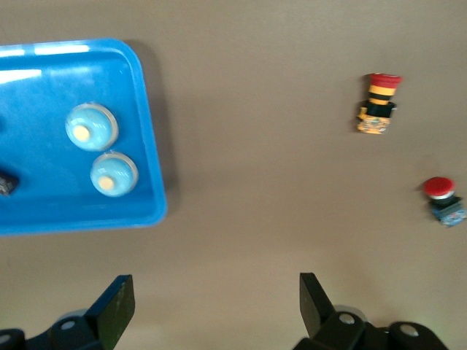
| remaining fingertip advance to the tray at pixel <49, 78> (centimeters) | 23.9 |
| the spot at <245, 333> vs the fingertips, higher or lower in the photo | lower |
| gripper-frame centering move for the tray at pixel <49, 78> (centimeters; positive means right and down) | (-23.9, -16.6) |
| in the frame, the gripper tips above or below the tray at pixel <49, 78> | below |
